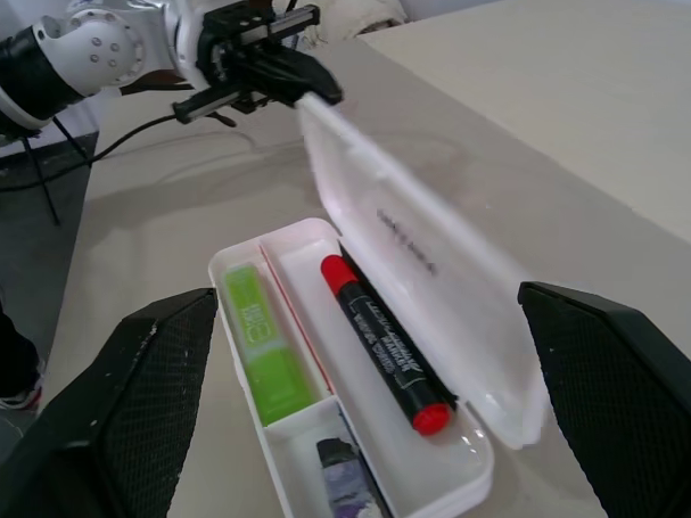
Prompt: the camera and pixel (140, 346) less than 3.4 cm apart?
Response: No.

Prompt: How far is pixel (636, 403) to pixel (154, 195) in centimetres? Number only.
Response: 39.0

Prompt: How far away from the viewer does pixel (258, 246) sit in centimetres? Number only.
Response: 28.2

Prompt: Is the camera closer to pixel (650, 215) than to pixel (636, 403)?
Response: No.

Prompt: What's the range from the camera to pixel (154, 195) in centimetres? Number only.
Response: 38.6

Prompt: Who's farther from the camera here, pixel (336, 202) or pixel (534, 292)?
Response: pixel (336, 202)

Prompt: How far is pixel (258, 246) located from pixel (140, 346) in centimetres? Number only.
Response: 21.8

